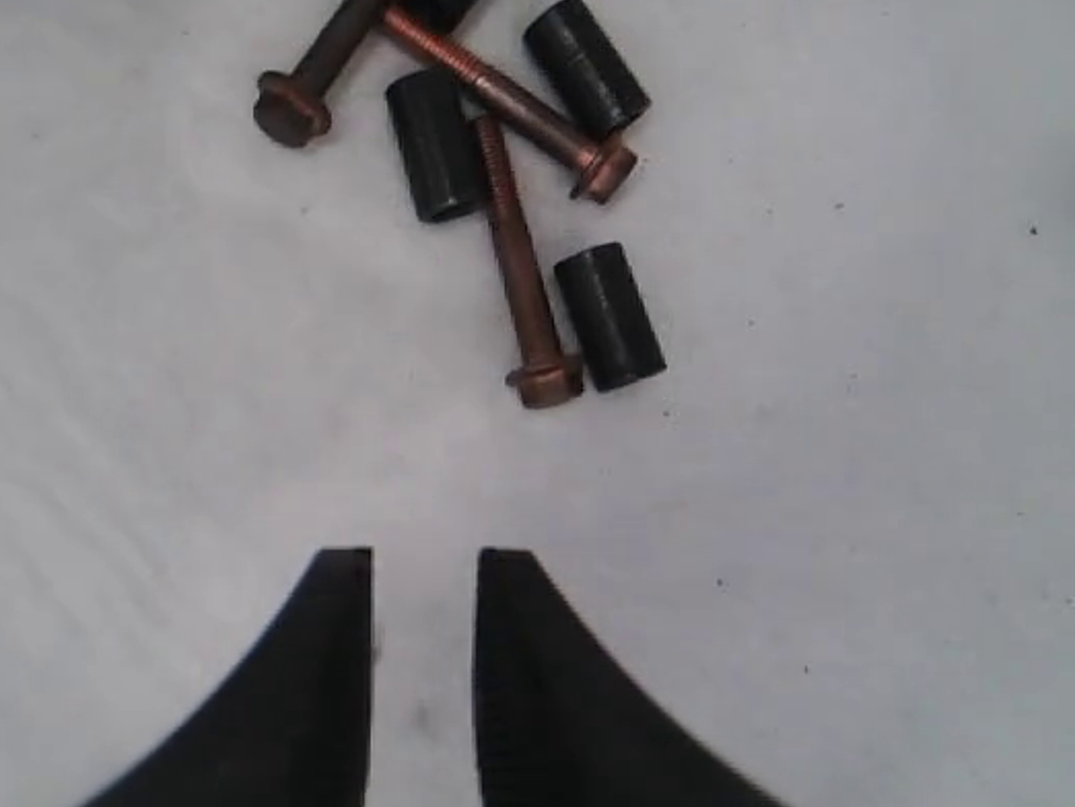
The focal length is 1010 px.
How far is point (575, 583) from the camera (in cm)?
24.3
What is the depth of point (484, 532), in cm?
24.5
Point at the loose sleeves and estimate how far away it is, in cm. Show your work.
Position in the image: (606, 316)
Edges: (583, 250), (632, 381)
Size in pixels = sqrt((632 - 583)^2 + (381 - 250)^2) = 140 px
Real size: about 3.5 cm
Depth = focal length * real size / size in pixels = 1010 * 3.5 / 140 = 25.2 cm
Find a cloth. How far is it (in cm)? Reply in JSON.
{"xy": [7, 420], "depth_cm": 23.8}
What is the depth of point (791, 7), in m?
0.30
